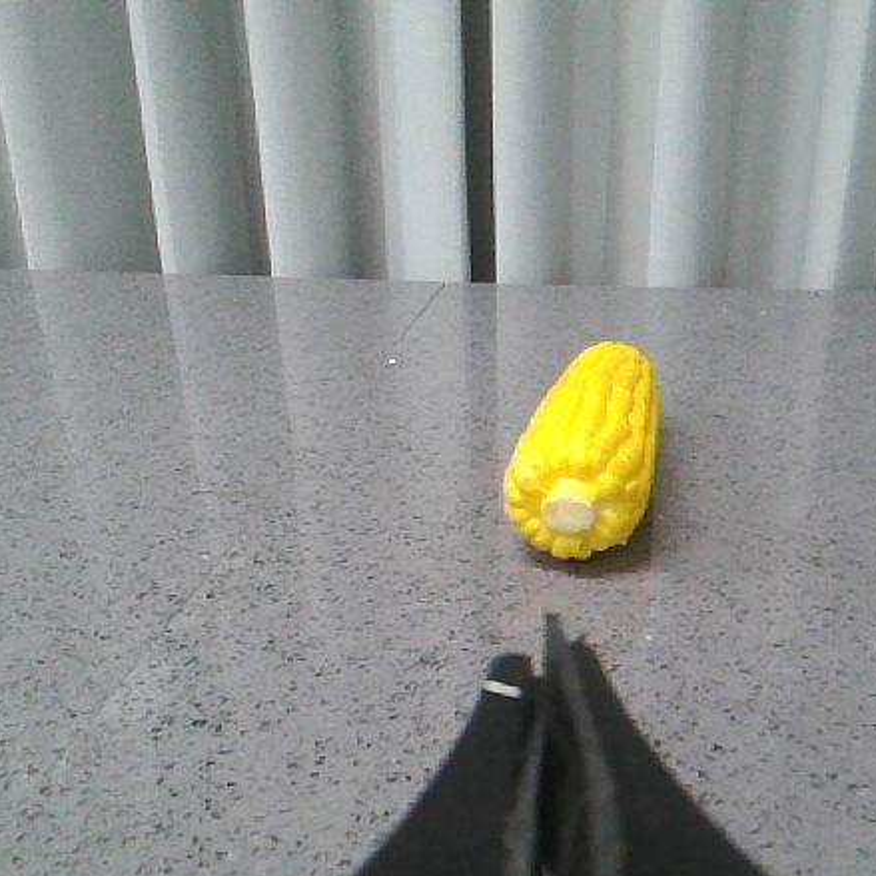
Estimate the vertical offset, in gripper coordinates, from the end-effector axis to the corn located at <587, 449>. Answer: 0.042 meters down
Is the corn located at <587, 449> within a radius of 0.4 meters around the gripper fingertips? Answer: yes
